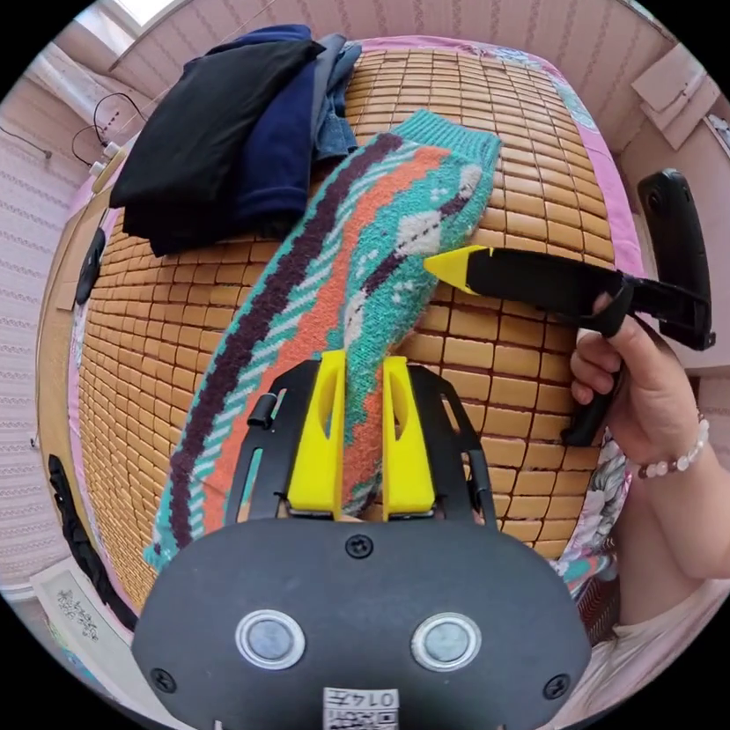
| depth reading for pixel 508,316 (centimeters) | 15.5 |
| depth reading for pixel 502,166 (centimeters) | 15.5 |
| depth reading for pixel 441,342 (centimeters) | 16.5 |
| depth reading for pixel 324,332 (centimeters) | 16.5 |
